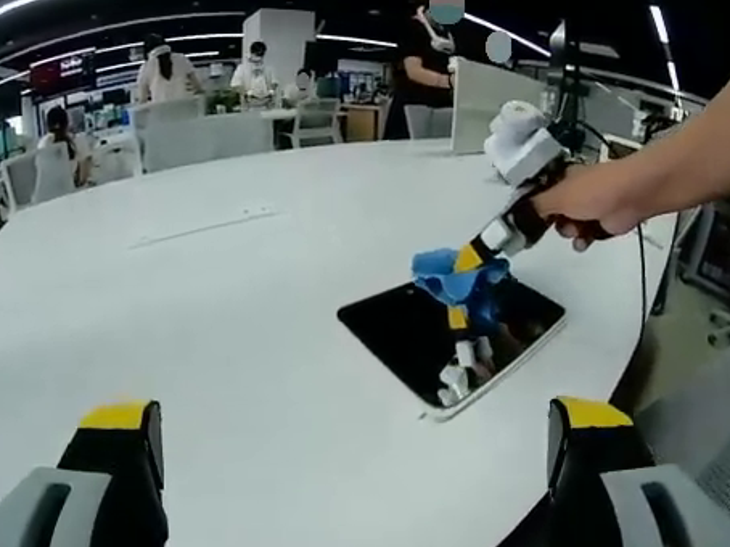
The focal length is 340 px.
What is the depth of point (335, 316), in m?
0.36
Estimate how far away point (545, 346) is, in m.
0.31
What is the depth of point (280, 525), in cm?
16.7
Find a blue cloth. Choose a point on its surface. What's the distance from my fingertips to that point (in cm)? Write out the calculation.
Where the fingertips would meet: at (343, 400), depth: about 12.4 cm
Blue cloth: at (451, 287), depth: about 37.1 cm
Ahead = object depth - fingertip depth = 37.1 - 12.4 = 24.7 cm
Right of the fingertips: about 11.6 cm
Down from the fingertips: about -3.0 cm
Straight-line distance = sqrt(ahead^2 + right^2 + down^2) = sqrt(24.7^2 + 11.6^2 + (-3.0)^2) = 27.5 cm
